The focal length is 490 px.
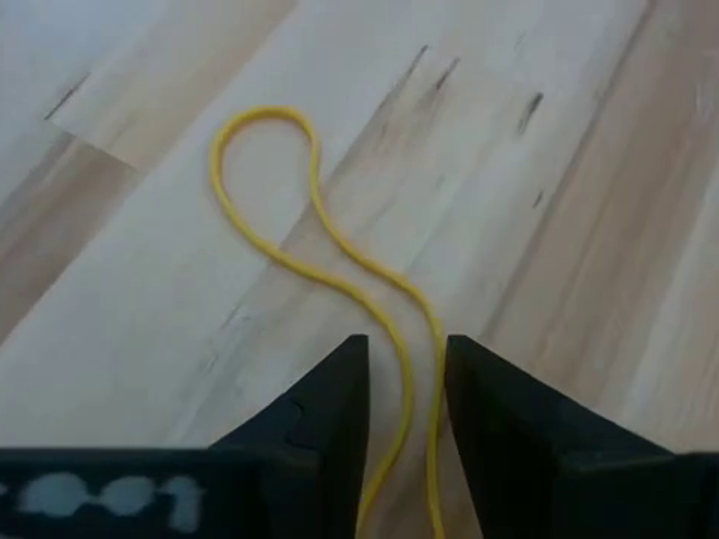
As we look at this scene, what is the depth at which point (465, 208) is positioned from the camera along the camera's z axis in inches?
4.78

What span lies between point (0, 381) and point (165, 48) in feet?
0.33

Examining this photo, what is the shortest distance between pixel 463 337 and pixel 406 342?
13mm

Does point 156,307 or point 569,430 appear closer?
point 569,430

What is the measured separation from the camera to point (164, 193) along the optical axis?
126 millimetres

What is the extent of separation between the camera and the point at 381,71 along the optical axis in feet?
0.45

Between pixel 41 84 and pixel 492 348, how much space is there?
0.14 meters

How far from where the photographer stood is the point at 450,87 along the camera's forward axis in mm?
135

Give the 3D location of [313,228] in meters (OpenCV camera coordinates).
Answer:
(-0.011, -0.010, 0.121)

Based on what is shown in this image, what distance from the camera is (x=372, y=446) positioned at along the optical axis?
0.334ft

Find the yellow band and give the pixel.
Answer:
(328, 277)

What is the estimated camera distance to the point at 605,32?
141 millimetres

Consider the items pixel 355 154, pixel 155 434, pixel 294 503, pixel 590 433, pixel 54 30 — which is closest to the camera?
pixel 294 503

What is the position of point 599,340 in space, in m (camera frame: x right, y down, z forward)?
(0.054, 0.016, 0.108)

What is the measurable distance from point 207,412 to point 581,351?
8.4 centimetres

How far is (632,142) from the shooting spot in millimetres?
127

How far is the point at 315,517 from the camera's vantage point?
0.153 ft

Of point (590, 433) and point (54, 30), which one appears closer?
point (590, 433)
